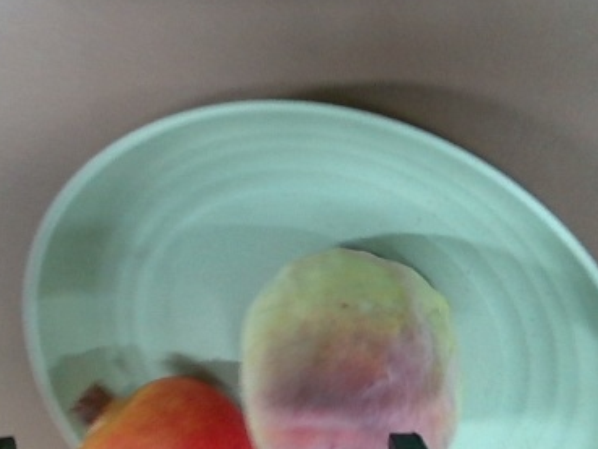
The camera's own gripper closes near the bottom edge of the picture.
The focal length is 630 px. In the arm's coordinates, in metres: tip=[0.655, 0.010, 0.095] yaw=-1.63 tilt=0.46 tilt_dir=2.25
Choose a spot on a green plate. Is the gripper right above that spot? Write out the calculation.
Green plate: at (161, 240)
Going straight down, the gripper lands at: (263, 341)
Gap right in the image ≈ -0.056 m
Gap up in the image ≈ 0.009 m
Image right, in the arm's axes = (cos(yaw), sin(yaw)) = (cos(-1.63), sin(-1.63)) = (-0.059, -0.998)
Image up, in the arm's axes = (-sin(yaw), cos(yaw)) = (0.998, -0.059)
Move = gap right · image right + gap up · image up = -0.056 · (-0.059, -0.998) + 0.009 · (0.998, -0.059) = (0.012, 0.055) m
Goal = tip + move = (0.655, 0.010) + (0.012, 0.055) = (0.667, 0.065) m
Length of the move = √(0.012² + 0.055²) = 0.056 m
Lined up (within 0.02 m)? 0.056 ≥ 0.02, so no
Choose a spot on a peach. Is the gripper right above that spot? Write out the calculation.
Peach: at (347, 336)
Going straight down, the gripper lands at: (263, 341)
Gap right in the image ≈ 0.028 m
Gap up in the image ≈ 0.009 m
Image right, in the arm's axes = (cos(yaw), sin(yaw)) = (cos(-1.63), sin(-1.63)) = (-0.059, -0.998)
Image up, in the arm's axes = (-sin(yaw), cos(yaw)) = (0.998, -0.059)
Move = gap right · image right + gap up · image up = 0.028 · (-0.059, -0.998) + 0.009 · (0.998, -0.059) = (0.007, -0.028) m
Goal = tip + move = (0.655, 0.010) + (0.007, -0.028) = (0.662, -0.018) m
Length of the move = √(0.007² + (-0.028)²) = 0.029 m
Lined up (within 0.02 m)? 0.029 ≥ 0.02, so no
